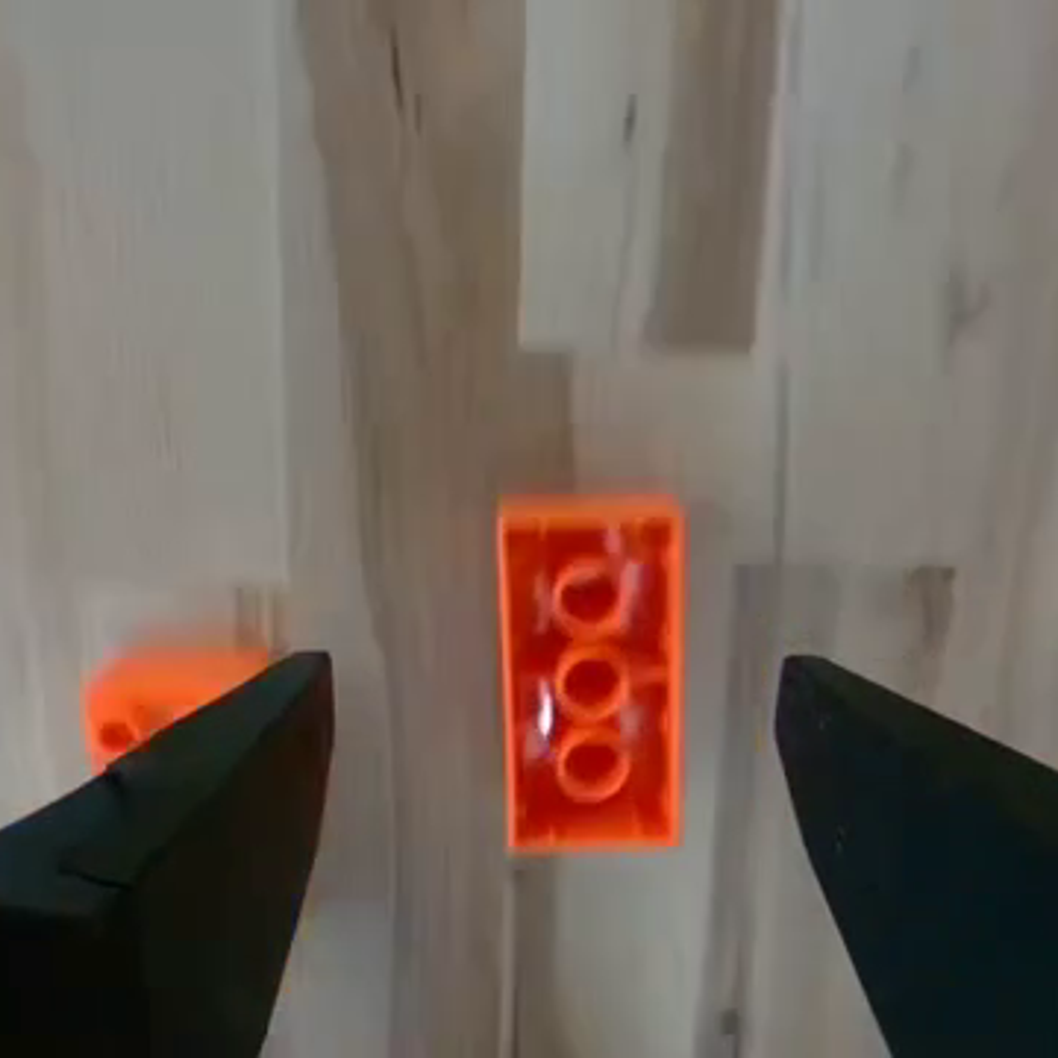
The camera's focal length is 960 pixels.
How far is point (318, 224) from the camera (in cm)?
17.2
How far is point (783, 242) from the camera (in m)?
0.17
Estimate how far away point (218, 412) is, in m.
0.18
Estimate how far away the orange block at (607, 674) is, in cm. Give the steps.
Physical span ~ 3.1 cm
Edge pixels: (504, 674), (680, 674)
Span in the image = 680 - 504 = 176 px
Depth = focal length * physical span / span in the image = 960 * 3.1 / 176 = 16.9 cm
